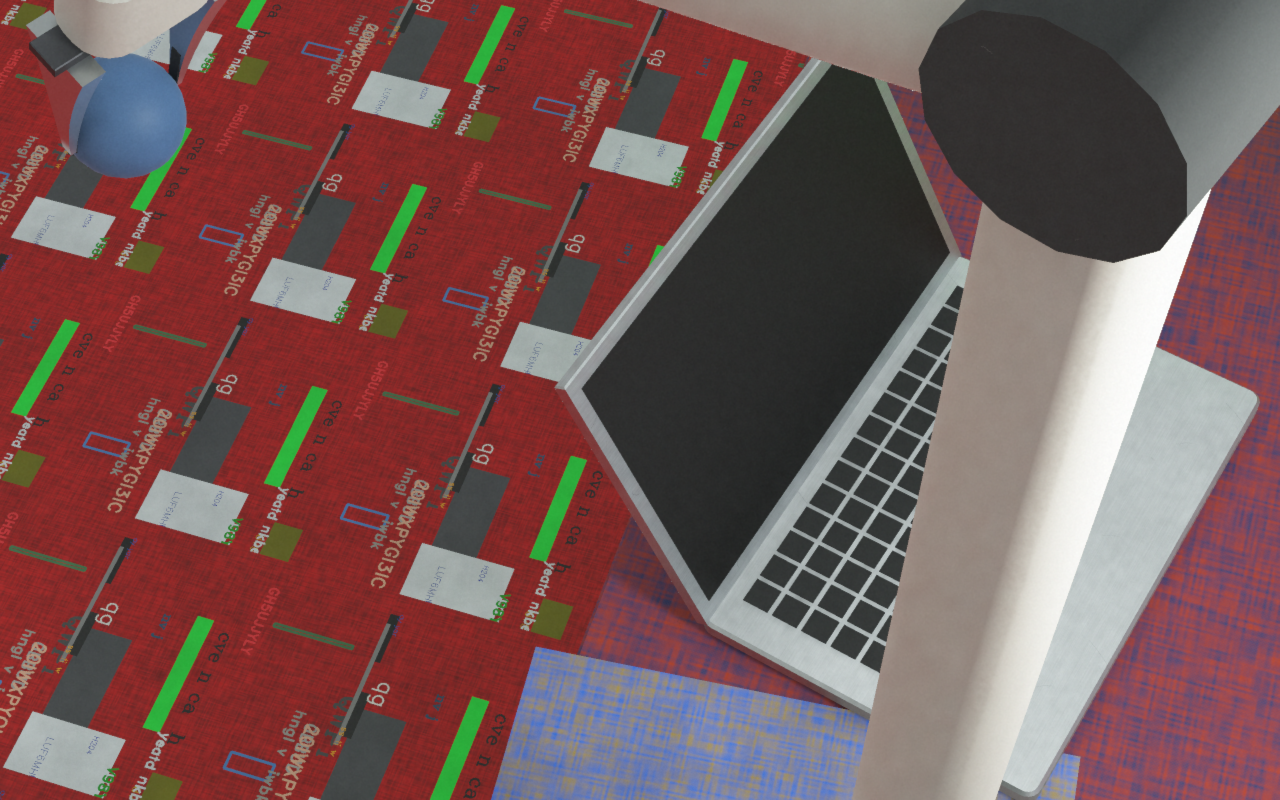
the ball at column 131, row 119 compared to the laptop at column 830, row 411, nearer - The ball
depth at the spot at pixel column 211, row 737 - 2.1 m
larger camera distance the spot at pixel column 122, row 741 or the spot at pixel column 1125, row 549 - The spot at pixel column 122, row 741
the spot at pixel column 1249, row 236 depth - 1.4 m
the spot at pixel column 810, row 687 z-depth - 1.3 m
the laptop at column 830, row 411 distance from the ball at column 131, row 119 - 0.5 m
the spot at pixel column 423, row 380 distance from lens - 2.4 m
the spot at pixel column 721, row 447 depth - 1.3 m
